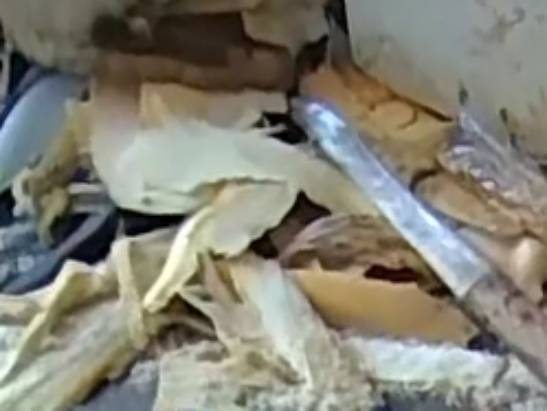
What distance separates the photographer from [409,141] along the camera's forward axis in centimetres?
94.7

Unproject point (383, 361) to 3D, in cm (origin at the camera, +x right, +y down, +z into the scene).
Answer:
(6.9, 9.9, 79.6)

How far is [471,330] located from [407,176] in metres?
0.171

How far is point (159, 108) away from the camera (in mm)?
942

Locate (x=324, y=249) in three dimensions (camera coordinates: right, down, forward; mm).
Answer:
(34, 30, 855)

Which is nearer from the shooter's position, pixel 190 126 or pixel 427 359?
pixel 427 359

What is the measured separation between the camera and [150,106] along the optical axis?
0.945 m

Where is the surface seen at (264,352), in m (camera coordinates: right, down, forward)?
(-0.005, 0.093, 0.801)

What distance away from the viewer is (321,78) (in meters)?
1.015

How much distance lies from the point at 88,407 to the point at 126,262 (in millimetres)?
115

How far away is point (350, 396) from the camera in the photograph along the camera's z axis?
2.540 ft

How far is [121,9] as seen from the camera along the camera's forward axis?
96.6 centimetres

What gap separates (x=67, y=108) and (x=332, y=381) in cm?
34.3

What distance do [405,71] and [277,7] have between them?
11.6 centimetres

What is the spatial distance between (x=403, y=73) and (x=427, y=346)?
0.283 m

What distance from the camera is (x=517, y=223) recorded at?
2.796 feet

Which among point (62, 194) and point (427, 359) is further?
point (62, 194)

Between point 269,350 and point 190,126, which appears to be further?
point 190,126

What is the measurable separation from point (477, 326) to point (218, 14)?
351mm

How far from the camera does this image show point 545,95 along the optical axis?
82.3 centimetres

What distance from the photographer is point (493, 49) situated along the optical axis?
0.889 metres
